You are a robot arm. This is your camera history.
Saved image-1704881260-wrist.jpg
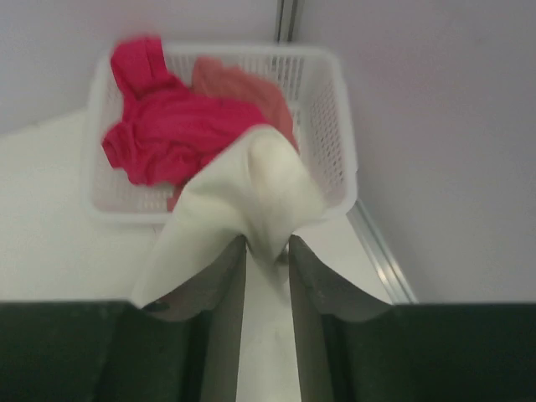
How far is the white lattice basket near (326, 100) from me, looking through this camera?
499mm.
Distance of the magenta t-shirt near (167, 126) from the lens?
434mm.
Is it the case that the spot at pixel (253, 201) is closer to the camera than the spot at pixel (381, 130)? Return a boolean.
True
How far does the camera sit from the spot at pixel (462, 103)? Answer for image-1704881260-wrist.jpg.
315mm.
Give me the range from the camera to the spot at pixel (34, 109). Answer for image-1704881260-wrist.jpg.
514mm.
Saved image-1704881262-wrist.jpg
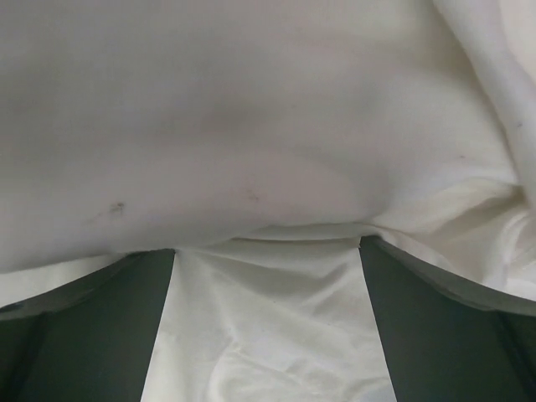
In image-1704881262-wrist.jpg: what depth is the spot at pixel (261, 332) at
174mm.
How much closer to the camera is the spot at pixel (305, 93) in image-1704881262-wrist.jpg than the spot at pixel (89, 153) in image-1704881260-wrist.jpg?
299mm.
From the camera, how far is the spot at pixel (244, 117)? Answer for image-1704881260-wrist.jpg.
454mm.
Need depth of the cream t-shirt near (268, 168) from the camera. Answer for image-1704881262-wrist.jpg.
130mm.
